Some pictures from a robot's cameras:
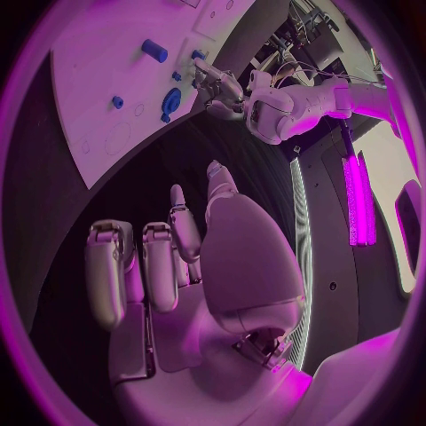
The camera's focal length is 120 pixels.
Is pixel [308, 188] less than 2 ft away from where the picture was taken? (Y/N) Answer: N
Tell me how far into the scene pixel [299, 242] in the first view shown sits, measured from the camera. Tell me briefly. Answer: Maybe 4.3 ft.
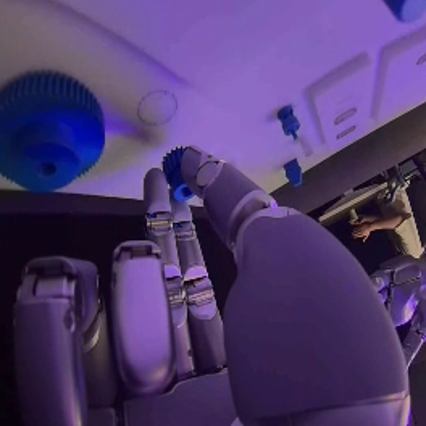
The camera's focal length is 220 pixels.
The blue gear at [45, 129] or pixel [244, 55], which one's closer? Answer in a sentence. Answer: The blue gear at [45, 129] is nearer.
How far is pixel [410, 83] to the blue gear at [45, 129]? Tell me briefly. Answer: About 1.0 ft.
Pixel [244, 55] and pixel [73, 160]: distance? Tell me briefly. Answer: Straight line: 0.3 ft.
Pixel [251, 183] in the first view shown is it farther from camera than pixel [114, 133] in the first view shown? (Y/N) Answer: Y
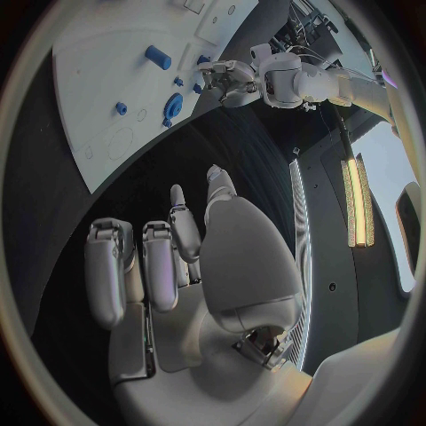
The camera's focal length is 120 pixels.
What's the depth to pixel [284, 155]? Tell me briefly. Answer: Somewhere near 7.2 ft.
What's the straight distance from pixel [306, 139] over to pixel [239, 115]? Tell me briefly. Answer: Around 5.2 ft.
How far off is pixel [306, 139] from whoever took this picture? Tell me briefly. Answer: Looks like 5.9 ft.
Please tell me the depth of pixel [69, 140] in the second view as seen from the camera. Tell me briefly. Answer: Somewhere near 0.3 ft.
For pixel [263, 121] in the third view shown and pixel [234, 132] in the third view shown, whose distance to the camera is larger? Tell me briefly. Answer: Farther: pixel [263, 121] in the third view shown
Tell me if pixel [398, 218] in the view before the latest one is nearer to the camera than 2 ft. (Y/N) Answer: N
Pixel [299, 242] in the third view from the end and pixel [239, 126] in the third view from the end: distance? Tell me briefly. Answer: approx 4.6 ft
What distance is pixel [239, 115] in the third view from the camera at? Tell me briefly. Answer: Approximately 4.8 ft.
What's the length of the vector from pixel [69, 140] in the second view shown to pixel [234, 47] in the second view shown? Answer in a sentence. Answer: I'd say 0.3 ft.
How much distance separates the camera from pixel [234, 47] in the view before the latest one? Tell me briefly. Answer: Maybe 0.3 ft.
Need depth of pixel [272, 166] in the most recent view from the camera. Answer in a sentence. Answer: That's 5.1 ft.
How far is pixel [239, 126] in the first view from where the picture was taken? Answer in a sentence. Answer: I'd estimate 4.2 ft.
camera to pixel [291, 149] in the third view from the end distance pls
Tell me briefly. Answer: 6.7 ft from the camera.
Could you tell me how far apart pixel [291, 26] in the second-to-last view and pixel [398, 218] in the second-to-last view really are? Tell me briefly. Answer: Looks like 6.1 ft.
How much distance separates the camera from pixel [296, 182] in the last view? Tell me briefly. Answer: Close to 6.1 ft.
